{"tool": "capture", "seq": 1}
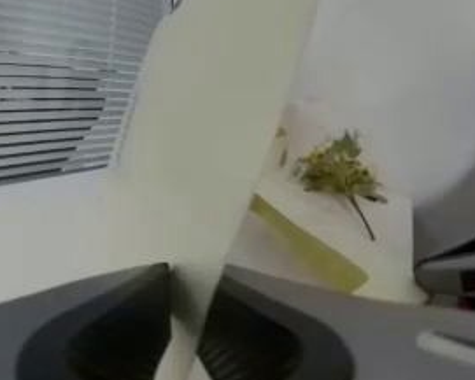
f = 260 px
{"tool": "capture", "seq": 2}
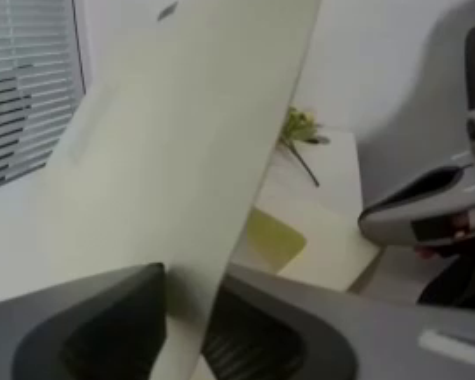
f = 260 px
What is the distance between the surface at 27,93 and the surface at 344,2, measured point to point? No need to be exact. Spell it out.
Seven hundred fifty-two millimetres.
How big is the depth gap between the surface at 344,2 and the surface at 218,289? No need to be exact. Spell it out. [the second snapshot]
Four hundred twenty-two millimetres.
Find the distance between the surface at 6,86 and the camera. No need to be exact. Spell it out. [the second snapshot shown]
Three hundred sixty-five millimetres.
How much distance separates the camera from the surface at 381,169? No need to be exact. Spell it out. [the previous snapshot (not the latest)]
Six hundred eighty-five millimetres.
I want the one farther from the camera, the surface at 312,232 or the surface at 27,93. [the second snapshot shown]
The surface at 27,93.
